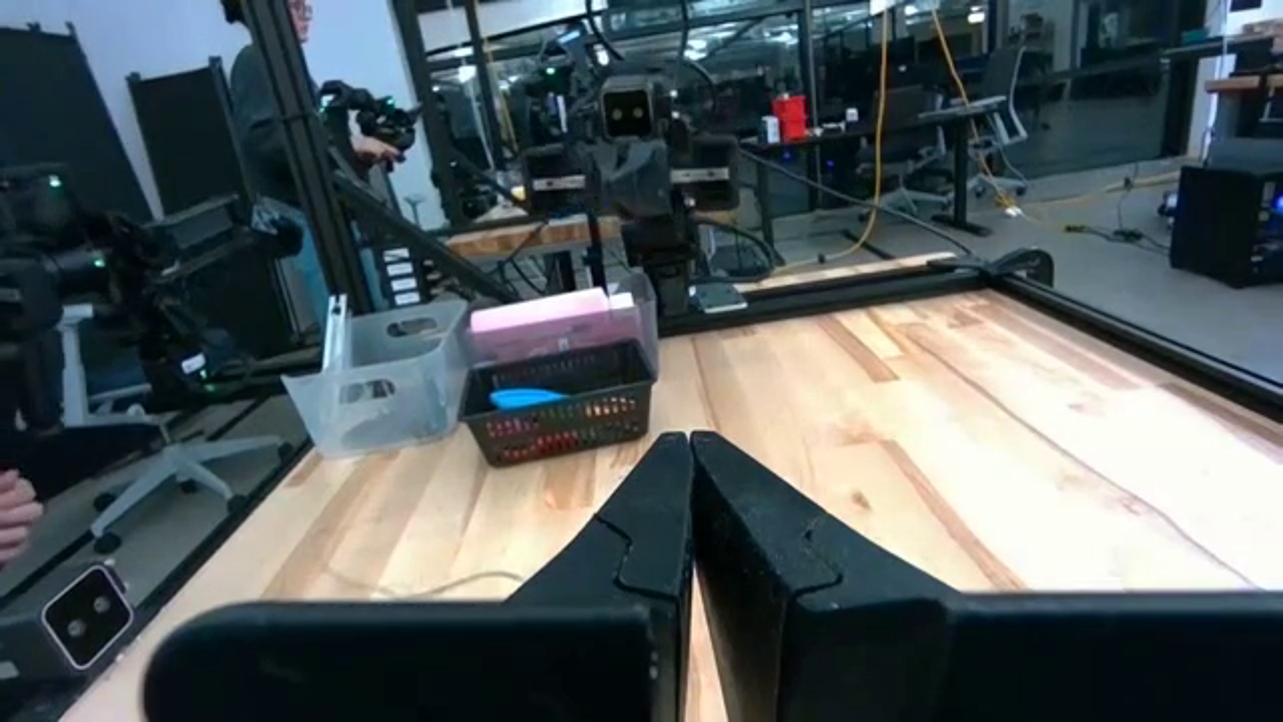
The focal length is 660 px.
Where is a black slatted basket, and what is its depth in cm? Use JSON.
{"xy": [506, 432], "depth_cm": 50.5}
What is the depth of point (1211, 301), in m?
2.514
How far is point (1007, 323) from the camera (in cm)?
63.3
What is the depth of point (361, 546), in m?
0.445
